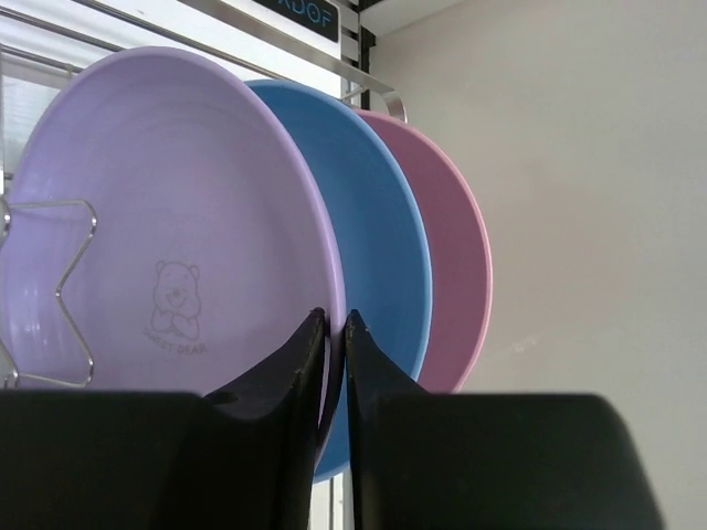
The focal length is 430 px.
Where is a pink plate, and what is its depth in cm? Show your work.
Pixel: (450, 212)
Opposite edges: (413, 128), (467, 374)
Apparent span = √((467 − 413)² + (374 − 128)²) = 252 px
Physical span ≈ 12.8 cm
Distance from the camera = focal length × physical span / apparent span = 430 × 12.8 / 252 = 21.8 cm
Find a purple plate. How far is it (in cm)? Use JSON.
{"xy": [212, 254], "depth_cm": 17.2}
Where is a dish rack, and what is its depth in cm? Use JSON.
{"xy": [291, 44], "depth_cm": 23.7}
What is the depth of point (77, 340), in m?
0.194
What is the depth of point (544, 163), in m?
0.394
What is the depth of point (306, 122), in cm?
19.9
